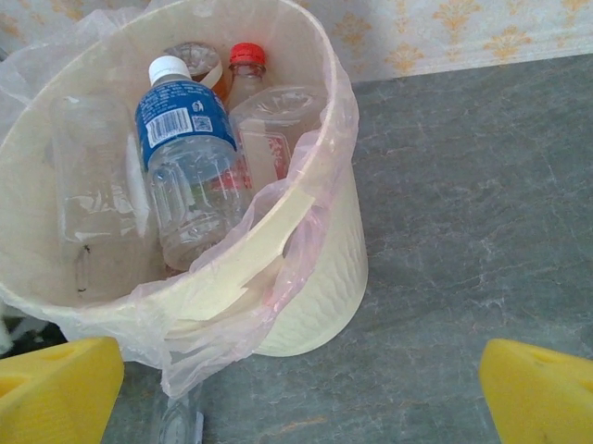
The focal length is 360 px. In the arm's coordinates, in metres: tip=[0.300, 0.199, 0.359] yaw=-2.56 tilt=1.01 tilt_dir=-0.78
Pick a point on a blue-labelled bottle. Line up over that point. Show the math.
Blue-labelled bottle: pixel (185, 177)
Where the gripper would land: (402, 408)
Gap right in the picture ≈ -0.092 m
Gap up in the picture ≈ 0.115 m
Picture right, in the arm's axes = (cos(yaw), sin(yaw)) = (cos(-2.56), sin(-2.56)) = (-0.836, -0.549)
Picture up, in the arm's axes = (-sin(yaw), cos(yaw)) = (0.549, -0.836)
Move = gap right · picture right + gap up · picture up = -0.092 · (-0.836, -0.549) + 0.115 · (0.549, -0.836) = (0.140, -0.046) m
Goal = tip + move = (0.300, 0.199) + (0.140, -0.046) = (0.440, 0.153) m
Distance to move = √(0.140² + (-0.046)²) = 0.147 m
Lined up already (within 0.02 m)? 0.147 ≥ 0.02, so no
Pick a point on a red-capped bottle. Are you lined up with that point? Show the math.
Red-capped bottle: pixel (246, 73)
Where the gripper would land: (402, 408)
Gap right in the picture ≈ -0.078 m
Gap up in the picture ≈ 0.245 m
Picture right, in the arm's axes = (cos(yaw), sin(yaw)) = (cos(-2.56), sin(-2.56)) = (-0.836, -0.549)
Picture up, in the arm's axes = (-sin(yaw), cos(yaw)) = (0.549, -0.836)
Move = gap right · picture right + gap up · picture up = -0.078 · (-0.836, -0.549) + 0.245 · (0.549, -0.836) = (0.200, -0.162) m
Goal = tip + move = (0.300, 0.199) + (0.200, -0.162) = (0.500, 0.037) m
Distance to move = √(0.200² + (-0.162)²) = 0.257 m
Lined up (within 0.02 m)? 0.257 ≥ 0.02, so no
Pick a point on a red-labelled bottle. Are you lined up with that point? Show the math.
Red-labelled bottle: pixel (277, 129)
Where the gripper would land: (402, 408)
Gap right in the picture ≈ -0.034 m
Gap up in the picture ≈ 0.142 m
Picture right, in the arm's axes = (cos(yaw), sin(yaw)) = (cos(-2.56), sin(-2.56)) = (-0.836, -0.549)
Picture up, in the arm's axes = (-sin(yaw), cos(yaw)) = (0.549, -0.836)
Move = gap right · picture right + gap up · picture up = -0.034 · (-0.836, -0.549) + 0.142 · (0.549, -0.836) = (0.106, -0.100) m
Goal = tip + move = (0.300, 0.199) + (0.106, -0.100) = (0.406, 0.099) m
Distance to move = √(0.106² + (-0.100)²) = 0.146 m
Lined up (within 0.02 m)? 0.146 ≥ 0.02, so no
